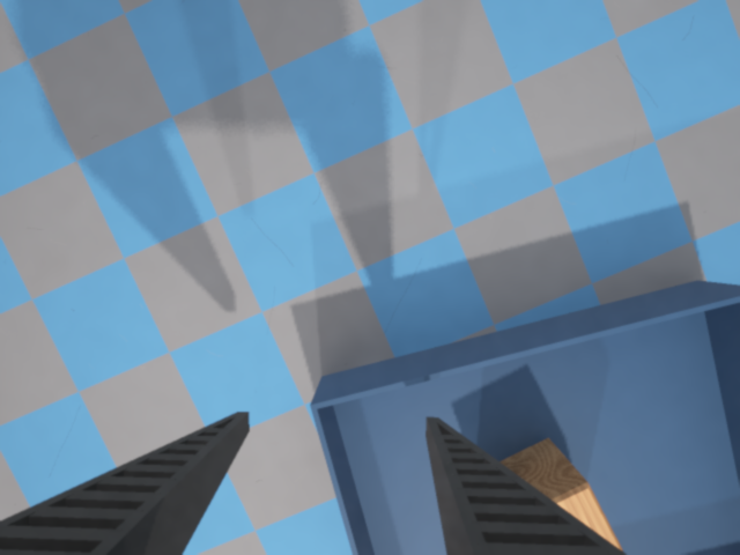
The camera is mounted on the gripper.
Q: Distance of the tray at (581,398) from camera < 8 cm?
A: no
Q: Could you estimate how far point (19,482) is from the camera?
A: approx. 18.8 cm
Q: Report the point-to-point distance between point (708,27) and the tray at (581,398).
A: approx. 16.4 cm
Q: Report the depth value at point (708,27).
A: approx. 16.8 cm
Q: Estimate the real-world distance between point (168,269) and point (8,75).
A: approx. 10.5 cm
Q: In this picture, how far from the camera is point (168,269)?
A: approx. 17.9 cm
